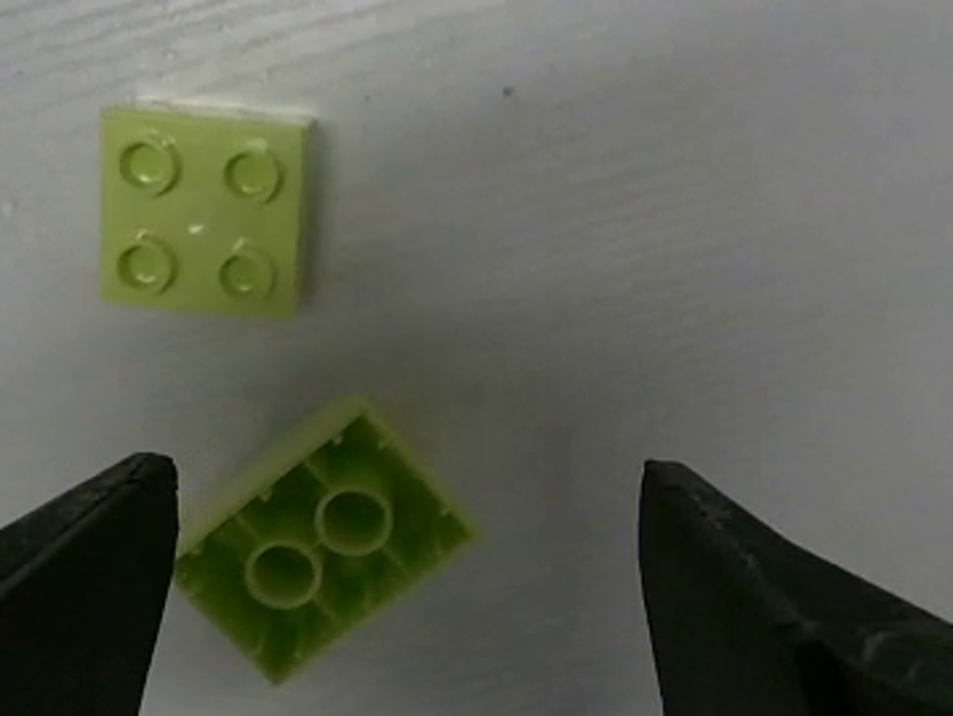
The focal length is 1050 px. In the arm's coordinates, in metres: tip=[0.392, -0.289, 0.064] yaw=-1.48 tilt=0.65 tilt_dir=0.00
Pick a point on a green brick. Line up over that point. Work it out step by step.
Green brick: at (339, 523)
Spot straight below the gripper: (399, 426)
Error right in the picture ≈ -0.011 m
Error up in the picture ≈ -0.018 m
Picture right, in the arm's axes = (cos(yaw), sin(yaw)) = (cos(-1.48), sin(-1.48)) = (0.091, -0.996)
Picture up, in the arm's axes = (-sin(yaw), cos(yaw)) = (0.996, 0.091)
Move = error right × picture right + error up × picture up = -0.011 × (0.091, -0.996) + (-0.018) × (0.996, 0.091) = (-0.019, 0.009) m
New position = tip + move = (0.392, -0.289) + (-0.019, 0.009) = (0.373, -0.280) m
Distance to move = √((-0.019)² + 0.009²) = 0.021 m
Lined up before the move (within 0.02 m)? 0.021 ≥ 0.02, so no
